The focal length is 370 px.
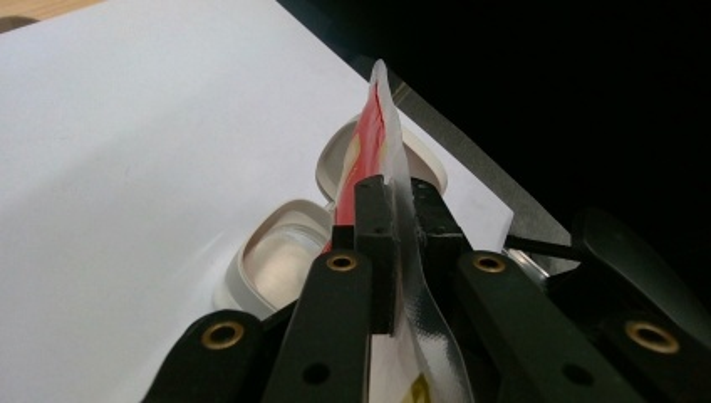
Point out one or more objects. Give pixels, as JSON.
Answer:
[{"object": "white box", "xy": [280, 259]}, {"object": "pouch", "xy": [381, 133]}]

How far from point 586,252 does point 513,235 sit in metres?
1.234

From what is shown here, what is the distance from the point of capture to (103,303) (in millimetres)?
251

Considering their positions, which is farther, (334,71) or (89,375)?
(334,71)

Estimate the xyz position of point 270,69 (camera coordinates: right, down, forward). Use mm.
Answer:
(-96, -150, 413)

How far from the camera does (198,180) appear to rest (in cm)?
32.0

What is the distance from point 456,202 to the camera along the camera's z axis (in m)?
0.452

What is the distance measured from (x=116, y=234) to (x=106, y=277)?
0.110ft

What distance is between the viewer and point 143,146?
1.019 feet

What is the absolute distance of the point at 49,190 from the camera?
10.43 inches

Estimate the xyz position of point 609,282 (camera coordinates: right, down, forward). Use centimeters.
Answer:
(28.1, 9.0, 40.0)

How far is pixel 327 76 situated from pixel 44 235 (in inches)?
12.73

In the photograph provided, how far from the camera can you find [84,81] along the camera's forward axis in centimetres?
31.2

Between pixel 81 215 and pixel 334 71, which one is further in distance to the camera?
pixel 334 71

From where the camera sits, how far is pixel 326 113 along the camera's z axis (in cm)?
42.2

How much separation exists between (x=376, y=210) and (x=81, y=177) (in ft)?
0.940

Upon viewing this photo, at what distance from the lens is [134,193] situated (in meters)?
0.291

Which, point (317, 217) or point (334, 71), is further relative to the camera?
point (334, 71)
